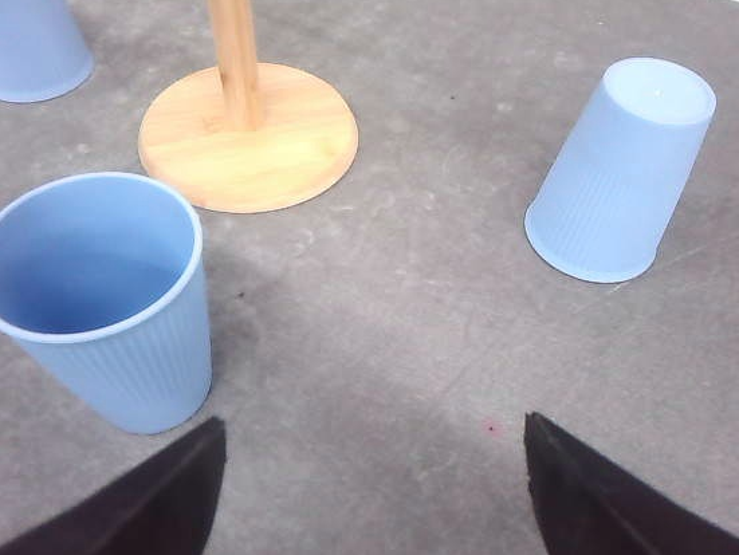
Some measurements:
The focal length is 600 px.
<question>How far is the point at (557, 347) located from the upright cup at (97, 294) in inches?</question>
<answer>9.5</answer>
<question>For this image, is the upright cup at (97, 294) less than 9 inches away from the camera?</question>
<answer>Nope</answer>
<question>Give me the depth of the point at (557, 347). I need it in inches.</question>
<answer>13.4</answer>
<question>Judging from the image, how far is the point at (407, 195) from the point at (664, 31) in inches?</question>
<answer>12.8</answer>
<question>For the log: distance between the point at (183, 260) and the point at (669, 197) in inches?</question>
<answer>10.1</answer>
<question>How far off is the point at (335, 461) from whoever took this picture in inches?</question>
<answer>11.6</answer>
